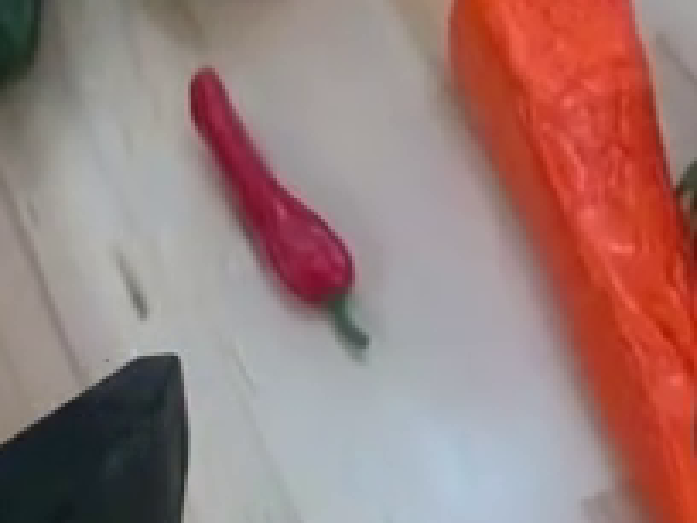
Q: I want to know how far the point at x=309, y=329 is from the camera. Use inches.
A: Its depth is about 8.9 in.
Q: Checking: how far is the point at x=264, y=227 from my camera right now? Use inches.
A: I'd estimate 9.0 in.
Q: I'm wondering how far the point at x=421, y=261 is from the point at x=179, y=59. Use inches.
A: Just about 2.9 in.
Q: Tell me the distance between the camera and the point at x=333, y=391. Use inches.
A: About 8.7 in from the camera.
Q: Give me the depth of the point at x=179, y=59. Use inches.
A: It's about 9.9 in away.
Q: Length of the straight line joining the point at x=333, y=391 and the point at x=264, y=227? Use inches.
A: I'd say 1.4 in.
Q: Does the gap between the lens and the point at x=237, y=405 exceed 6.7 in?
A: Yep
